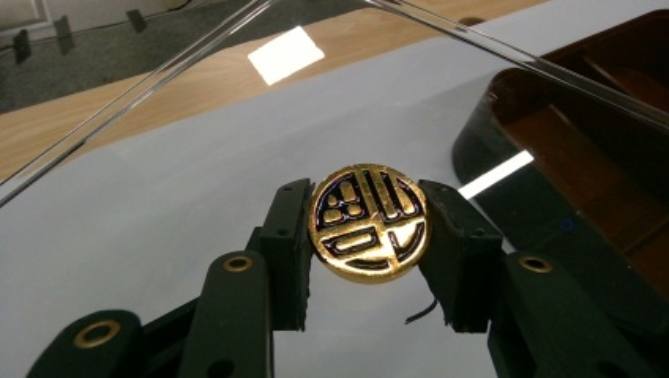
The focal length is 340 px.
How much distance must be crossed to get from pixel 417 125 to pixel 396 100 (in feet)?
0.105

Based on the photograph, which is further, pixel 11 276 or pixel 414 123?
pixel 414 123

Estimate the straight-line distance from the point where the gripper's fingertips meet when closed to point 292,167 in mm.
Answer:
153

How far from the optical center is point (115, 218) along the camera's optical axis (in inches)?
9.11

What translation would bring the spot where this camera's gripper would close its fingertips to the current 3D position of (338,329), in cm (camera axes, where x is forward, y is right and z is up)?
(9.1, -0.7, -7.7)

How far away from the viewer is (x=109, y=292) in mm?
208

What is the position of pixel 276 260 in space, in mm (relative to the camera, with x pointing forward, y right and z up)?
(73, -12, -15)

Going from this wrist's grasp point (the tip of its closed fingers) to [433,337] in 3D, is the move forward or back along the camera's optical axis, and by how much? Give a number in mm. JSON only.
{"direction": "forward", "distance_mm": 92}

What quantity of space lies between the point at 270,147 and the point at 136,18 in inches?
60.22

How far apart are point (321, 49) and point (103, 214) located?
0.783 ft

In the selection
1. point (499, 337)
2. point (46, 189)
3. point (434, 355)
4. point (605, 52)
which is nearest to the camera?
point (499, 337)

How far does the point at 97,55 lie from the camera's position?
1287 millimetres

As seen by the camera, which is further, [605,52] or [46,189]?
[605,52]

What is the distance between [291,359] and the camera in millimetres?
195

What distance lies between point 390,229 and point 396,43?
0.313 metres

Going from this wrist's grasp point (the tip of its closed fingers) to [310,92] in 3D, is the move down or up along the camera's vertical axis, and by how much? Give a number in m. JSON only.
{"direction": "up", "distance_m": 0.093}

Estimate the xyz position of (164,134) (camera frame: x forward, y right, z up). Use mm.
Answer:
(268, -133, 43)

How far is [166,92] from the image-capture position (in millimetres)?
297

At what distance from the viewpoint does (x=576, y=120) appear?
0.950 ft

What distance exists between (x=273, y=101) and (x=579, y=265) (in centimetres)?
24.6

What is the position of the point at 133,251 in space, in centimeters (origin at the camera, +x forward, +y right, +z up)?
(22.1, -13.1, -4.0)

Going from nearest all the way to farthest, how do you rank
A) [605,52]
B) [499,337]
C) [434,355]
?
[499,337] → [434,355] → [605,52]

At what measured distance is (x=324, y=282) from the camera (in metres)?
0.218

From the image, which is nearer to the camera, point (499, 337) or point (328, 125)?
point (499, 337)

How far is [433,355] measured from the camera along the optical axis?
20.1 centimetres

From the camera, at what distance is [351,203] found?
87 mm
